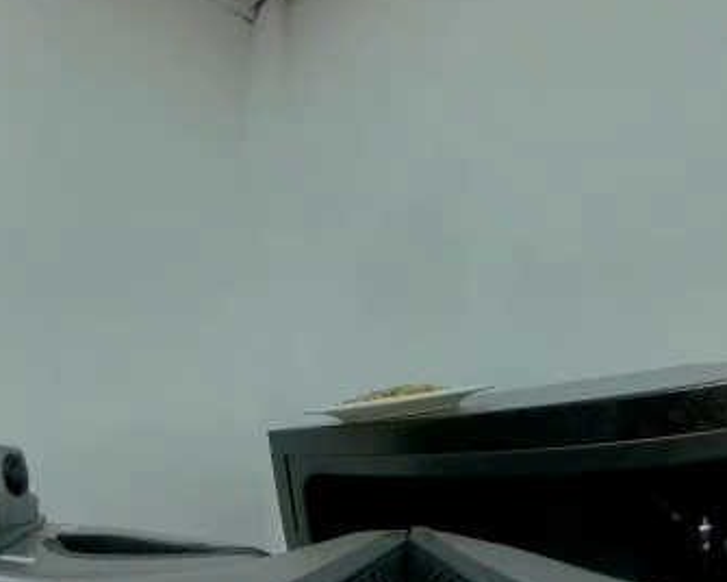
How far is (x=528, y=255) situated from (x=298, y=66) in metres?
0.962

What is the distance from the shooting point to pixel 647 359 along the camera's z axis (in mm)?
333

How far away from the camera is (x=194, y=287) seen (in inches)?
30.21

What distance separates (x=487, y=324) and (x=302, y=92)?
0.864 meters

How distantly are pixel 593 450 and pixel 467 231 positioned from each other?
47.0 centimetres

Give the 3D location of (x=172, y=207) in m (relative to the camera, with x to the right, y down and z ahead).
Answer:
(-0.475, -0.220, 0.787)

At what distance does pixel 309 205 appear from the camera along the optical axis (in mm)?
803

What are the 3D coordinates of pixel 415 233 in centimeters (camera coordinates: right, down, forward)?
(9.4, -10.8, 60.7)

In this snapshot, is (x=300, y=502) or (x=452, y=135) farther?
(x=452, y=135)

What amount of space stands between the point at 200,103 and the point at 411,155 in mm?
714

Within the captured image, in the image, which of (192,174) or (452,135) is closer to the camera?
(452,135)

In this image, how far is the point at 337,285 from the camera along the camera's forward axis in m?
0.700

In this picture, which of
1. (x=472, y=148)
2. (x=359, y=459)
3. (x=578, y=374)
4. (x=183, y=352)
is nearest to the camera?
(x=359, y=459)

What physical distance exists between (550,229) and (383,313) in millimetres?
326

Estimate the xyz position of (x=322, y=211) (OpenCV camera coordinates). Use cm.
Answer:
(-9.6, -18.4, 77.0)

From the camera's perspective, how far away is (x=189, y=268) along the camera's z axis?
77.5 cm

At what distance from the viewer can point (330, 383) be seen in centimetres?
67.4

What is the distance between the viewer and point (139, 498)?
515 mm

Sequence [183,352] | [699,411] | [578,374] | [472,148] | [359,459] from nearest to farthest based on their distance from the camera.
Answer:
1. [699,411]
2. [359,459]
3. [578,374]
4. [472,148]
5. [183,352]

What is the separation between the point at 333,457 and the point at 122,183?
0.842m

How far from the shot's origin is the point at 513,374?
0.449 meters

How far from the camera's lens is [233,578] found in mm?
58

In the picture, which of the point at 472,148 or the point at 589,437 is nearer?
the point at 589,437
